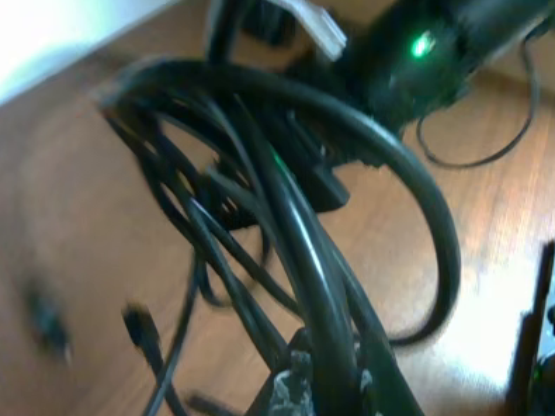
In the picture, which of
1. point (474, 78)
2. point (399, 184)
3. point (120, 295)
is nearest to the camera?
point (120, 295)

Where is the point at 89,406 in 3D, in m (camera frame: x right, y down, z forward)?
(-0.159, 0.171, 0.425)

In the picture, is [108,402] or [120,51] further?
[120,51]

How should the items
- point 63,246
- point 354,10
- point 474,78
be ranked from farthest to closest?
point 354,10 > point 474,78 > point 63,246

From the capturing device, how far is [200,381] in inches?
17.24

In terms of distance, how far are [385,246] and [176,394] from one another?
26.9cm

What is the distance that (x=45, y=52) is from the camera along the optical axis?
0.71 meters

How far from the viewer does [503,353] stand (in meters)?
0.45

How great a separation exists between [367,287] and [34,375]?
322 millimetres

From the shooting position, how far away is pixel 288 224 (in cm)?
8.8

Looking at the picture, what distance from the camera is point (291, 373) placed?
2.92 inches

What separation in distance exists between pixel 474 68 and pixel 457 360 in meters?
0.33

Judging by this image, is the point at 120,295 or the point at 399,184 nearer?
the point at 120,295

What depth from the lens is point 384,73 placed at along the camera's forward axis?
21.1 cm

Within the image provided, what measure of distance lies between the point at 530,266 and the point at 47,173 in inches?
23.64

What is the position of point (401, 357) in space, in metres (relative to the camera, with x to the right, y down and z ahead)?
(0.124, 0.150, 0.449)

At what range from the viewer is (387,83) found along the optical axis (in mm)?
212

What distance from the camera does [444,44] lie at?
7.90 inches

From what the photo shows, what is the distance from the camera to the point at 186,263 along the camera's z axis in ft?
1.70

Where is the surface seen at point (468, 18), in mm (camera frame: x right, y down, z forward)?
(86, -86, 193)

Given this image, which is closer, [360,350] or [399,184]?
[360,350]

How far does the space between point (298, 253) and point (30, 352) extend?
45.1cm
